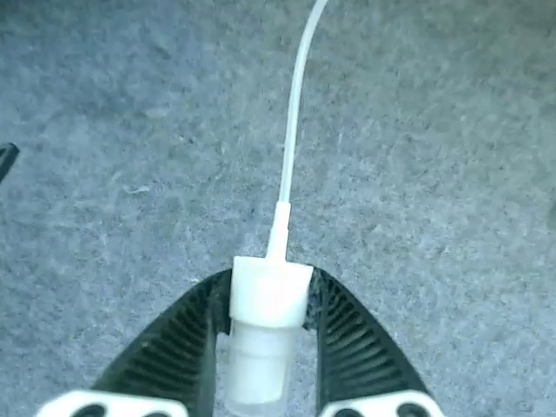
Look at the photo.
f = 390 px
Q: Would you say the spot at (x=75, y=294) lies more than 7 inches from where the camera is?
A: Yes
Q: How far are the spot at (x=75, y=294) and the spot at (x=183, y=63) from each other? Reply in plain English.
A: Looks like 6.3 inches.
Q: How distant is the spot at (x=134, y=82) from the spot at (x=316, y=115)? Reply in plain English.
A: I get 4.6 inches.
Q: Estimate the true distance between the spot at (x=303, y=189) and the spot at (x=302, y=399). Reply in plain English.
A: roughly 5.5 inches
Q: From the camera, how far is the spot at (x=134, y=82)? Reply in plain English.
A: I'd estimate 9.7 inches.
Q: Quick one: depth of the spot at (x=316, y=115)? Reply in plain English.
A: Close to 10.2 inches.
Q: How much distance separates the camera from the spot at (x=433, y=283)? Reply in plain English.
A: It's roughly 10.7 inches from the lens.
